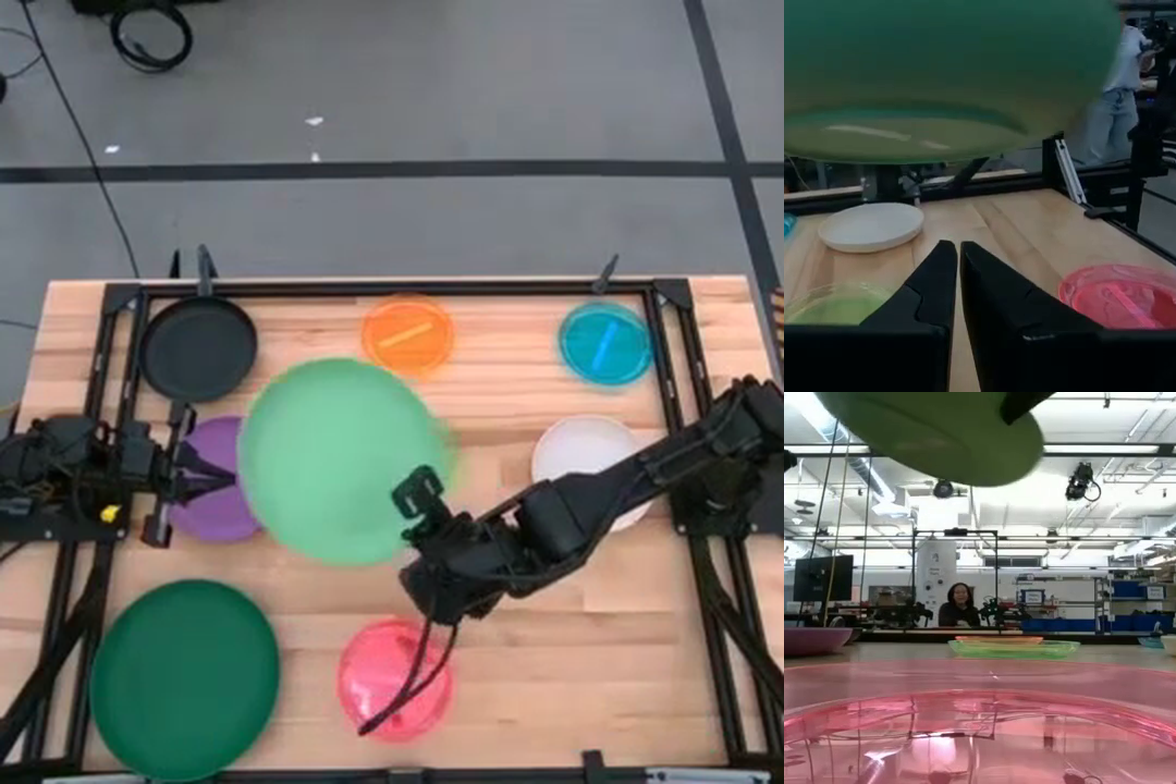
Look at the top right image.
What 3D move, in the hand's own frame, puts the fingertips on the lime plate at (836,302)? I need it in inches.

The move is 5.0 inches left, 8.3 inches down and 10.5 inches forward.

